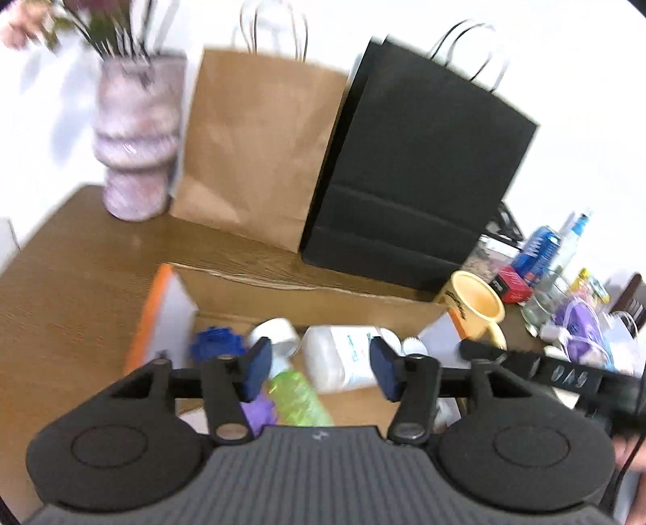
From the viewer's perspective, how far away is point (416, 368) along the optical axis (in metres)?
0.10

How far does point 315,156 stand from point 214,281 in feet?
0.69

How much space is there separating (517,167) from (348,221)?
26.4 centimetres

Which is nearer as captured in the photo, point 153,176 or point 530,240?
point 153,176

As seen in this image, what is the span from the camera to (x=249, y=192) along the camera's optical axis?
0.41 meters

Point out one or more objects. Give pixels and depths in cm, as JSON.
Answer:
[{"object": "brown paper bag", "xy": [254, 141], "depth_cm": 37.0}, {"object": "blue cap", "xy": [217, 343], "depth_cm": 27.3}, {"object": "green bottle", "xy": [299, 398], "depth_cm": 25.4}, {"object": "red box", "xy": [512, 284], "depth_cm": 53.6}, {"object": "black paper bag", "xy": [412, 169], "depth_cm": 36.0}, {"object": "white printed label", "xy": [338, 359], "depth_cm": 27.6}]

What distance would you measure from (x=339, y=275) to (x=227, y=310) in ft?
0.63

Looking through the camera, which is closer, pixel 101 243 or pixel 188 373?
pixel 188 373

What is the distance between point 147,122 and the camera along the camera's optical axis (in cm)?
29.7

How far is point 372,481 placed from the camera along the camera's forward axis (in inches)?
1.77

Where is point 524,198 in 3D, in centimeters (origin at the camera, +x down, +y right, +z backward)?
(-14.6, 41.7, -50.4)

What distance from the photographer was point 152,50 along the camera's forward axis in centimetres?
31.2

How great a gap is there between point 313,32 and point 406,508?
18.46 inches

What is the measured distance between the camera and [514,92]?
36.7cm

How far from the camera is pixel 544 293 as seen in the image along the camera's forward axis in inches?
20.79

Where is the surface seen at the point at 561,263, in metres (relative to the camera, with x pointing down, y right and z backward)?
(-0.014, 0.568, -0.547)

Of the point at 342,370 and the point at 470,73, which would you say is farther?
the point at 470,73

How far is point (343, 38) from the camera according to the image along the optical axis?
33.2 centimetres
